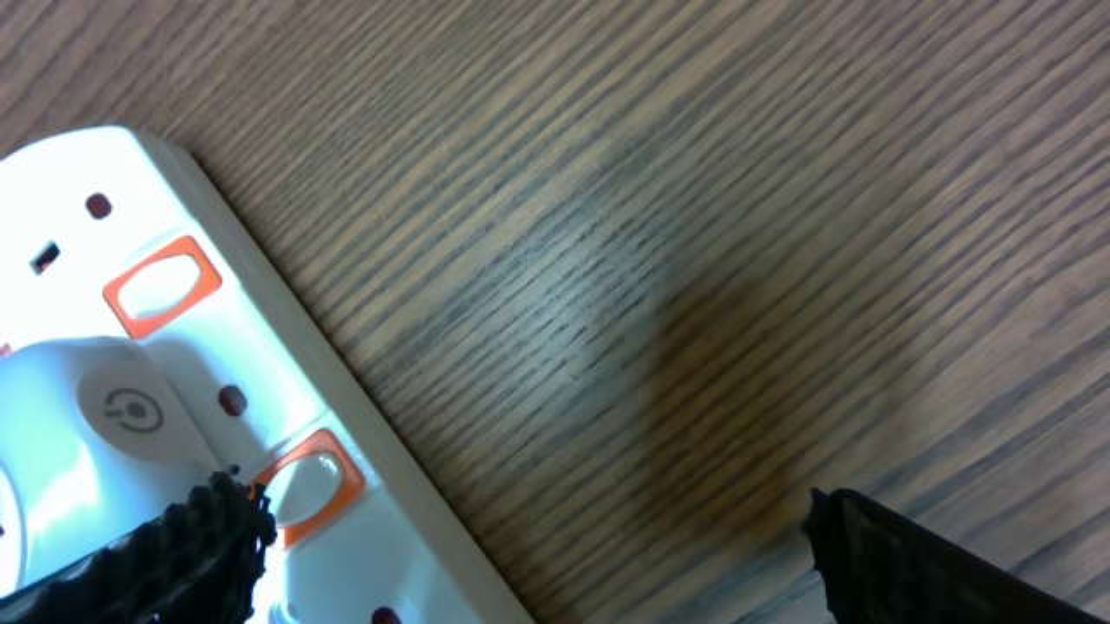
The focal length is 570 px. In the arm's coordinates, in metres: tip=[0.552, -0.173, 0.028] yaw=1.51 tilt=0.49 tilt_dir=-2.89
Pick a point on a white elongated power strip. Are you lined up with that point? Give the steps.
White elongated power strip: pixel (132, 260)
Going straight down, the gripper lands at: (574, 468)
Gap right in the image ≈ -0.095 m
Gap up in the image ≈ 0.046 m
Image right, in the arm's axes = (cos(yaw), sin(yaw)) = (cos(1.51), sin(1.51)) = (0.061, 0.998)
Image up, in the arm's axes = (-sin(yaw), cos(yaw)) = (-0.998, 0.061)
Move = gap right · image right + gap up · image up = -0.095 · (0.061, 0.998) + 0.046 · (-0.998, 0.061) = (-0.052, -0.092) m
Target = tip + move = (0.552, -0.173) + (-0.052, -0.092) = (0.500, -0.265) m
Distance to move = √((-0.052)² + (-0.092)²) = 0.106 m
Lined up (within 0.02 m)? 0.106 ≥ 0.02, so no
